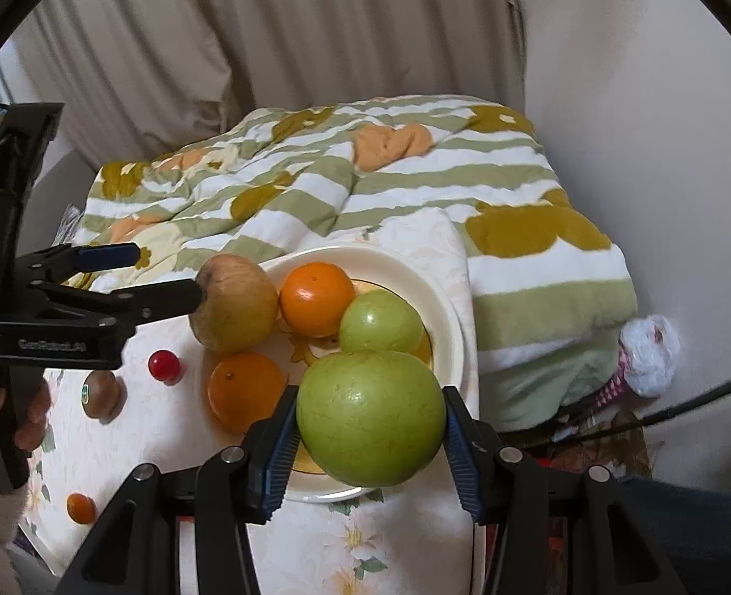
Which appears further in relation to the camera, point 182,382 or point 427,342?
point 182,382

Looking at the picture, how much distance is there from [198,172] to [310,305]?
2.937 feet

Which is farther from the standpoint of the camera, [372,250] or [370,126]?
[370,126]

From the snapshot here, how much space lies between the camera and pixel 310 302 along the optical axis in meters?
0.217

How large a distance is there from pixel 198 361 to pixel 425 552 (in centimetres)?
21.7

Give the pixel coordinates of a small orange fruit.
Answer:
(81, 508)

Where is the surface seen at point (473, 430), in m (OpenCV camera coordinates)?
(0.032, 0.039, 0.083)

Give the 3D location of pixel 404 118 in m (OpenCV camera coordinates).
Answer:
(0.116, -0.554, 0.851)

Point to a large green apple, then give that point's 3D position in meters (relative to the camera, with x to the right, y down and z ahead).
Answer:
(371, 427), at (0.002, 0.036, 0.082)

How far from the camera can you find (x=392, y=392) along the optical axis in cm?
8.7

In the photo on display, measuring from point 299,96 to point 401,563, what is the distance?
1466 millimetres

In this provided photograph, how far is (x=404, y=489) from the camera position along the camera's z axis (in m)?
0.173

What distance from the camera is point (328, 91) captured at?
3.650 feet

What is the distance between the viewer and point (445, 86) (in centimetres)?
105.7

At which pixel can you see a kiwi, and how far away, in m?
(105, 393), 0.234 m

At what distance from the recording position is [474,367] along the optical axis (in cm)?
20.0

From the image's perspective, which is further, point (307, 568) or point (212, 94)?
point (212, 94)

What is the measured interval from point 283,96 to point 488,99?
86.9 centimetres

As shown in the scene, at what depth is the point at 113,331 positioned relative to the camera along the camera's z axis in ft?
0.286

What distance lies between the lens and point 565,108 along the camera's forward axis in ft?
2.140
